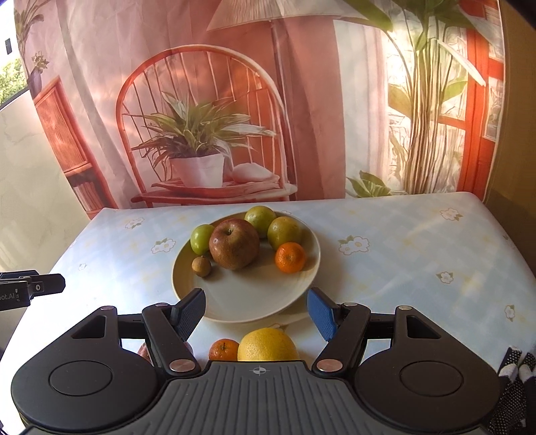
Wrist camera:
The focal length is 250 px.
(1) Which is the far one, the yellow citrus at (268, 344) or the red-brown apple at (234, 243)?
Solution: red-brown apple
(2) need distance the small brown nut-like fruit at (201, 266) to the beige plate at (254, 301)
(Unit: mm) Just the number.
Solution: 85
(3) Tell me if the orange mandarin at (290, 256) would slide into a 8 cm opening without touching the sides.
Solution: yep
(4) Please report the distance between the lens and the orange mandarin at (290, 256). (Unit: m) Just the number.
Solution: 0.294
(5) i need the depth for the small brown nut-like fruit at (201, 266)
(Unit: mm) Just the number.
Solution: 323
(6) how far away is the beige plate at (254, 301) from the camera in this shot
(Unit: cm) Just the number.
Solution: 28.9
